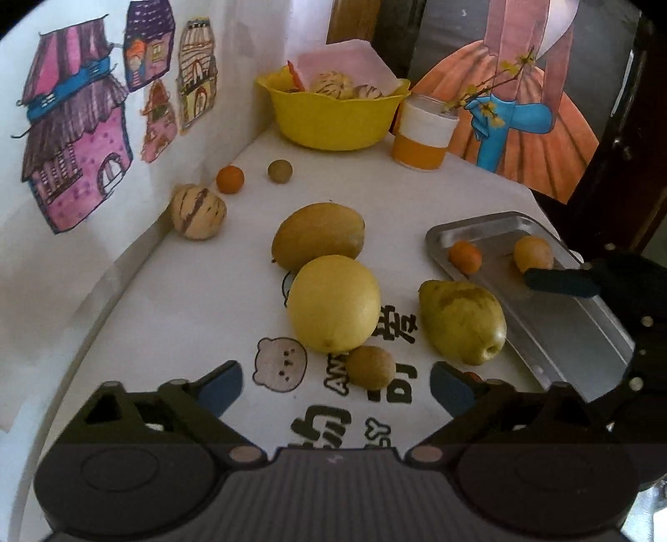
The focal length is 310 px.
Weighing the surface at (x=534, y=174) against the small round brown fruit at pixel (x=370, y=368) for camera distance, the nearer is the small round brown fruit at pixel (x=370, y=368).
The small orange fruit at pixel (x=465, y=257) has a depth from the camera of 0.253m.
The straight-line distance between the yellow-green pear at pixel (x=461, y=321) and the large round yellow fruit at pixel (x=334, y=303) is 0.079m.
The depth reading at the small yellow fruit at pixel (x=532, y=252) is 0.265m.
